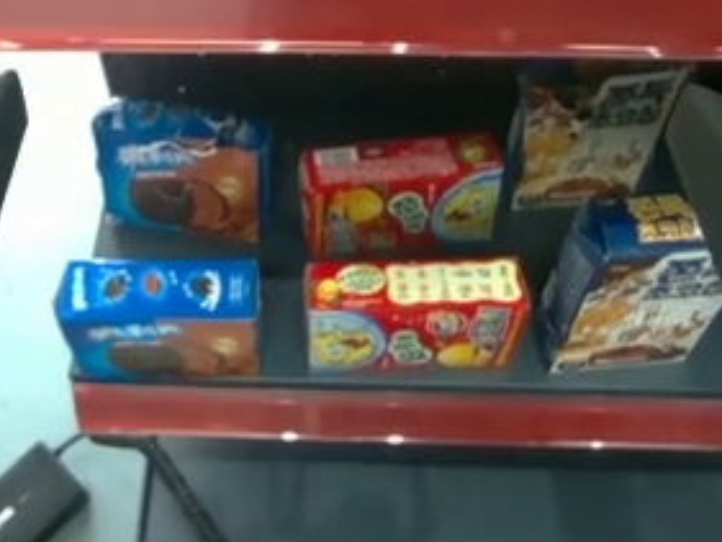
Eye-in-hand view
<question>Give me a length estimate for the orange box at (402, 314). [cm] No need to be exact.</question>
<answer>15 cm</answer>
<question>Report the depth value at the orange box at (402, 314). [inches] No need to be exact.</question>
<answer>23 in</answer>
